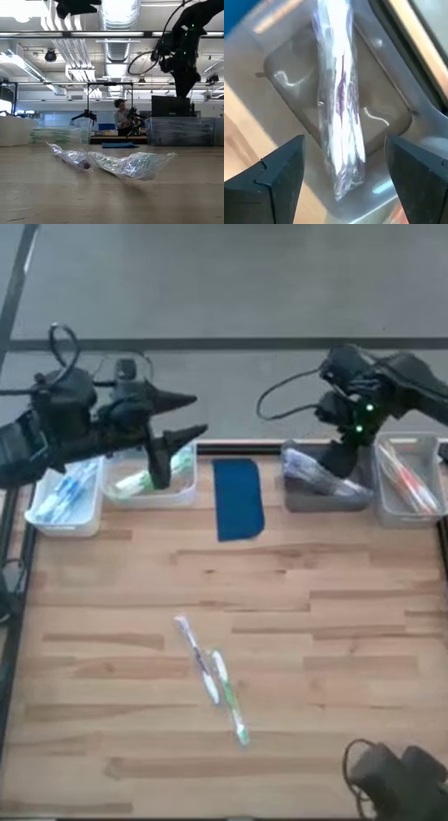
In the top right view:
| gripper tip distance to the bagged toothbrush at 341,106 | 0.089 m |
